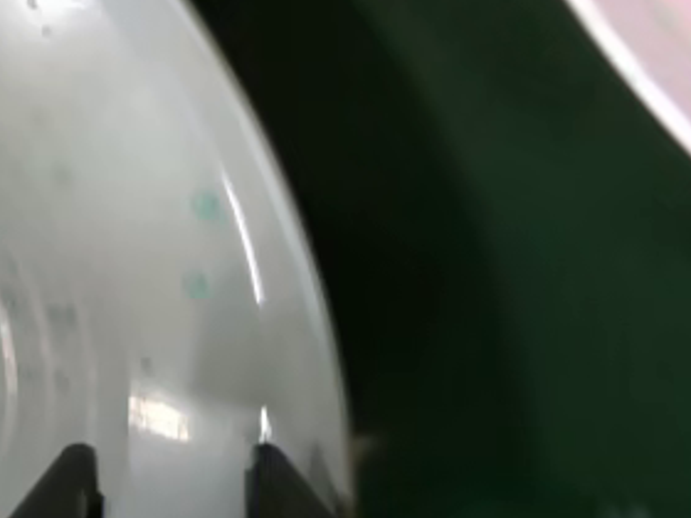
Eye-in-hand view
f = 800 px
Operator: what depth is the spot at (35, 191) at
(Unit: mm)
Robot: About 110 millimeters from the camera.
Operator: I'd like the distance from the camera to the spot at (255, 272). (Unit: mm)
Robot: Depth: 106 millimeters.
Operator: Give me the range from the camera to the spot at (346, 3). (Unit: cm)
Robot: Depth: 9 centimeters.
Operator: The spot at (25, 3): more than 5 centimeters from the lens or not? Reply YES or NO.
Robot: YES.
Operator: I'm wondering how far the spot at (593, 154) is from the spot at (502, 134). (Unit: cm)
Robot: 1 centimeter or so.
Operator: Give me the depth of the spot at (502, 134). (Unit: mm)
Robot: About 93 millimeters from the camera.
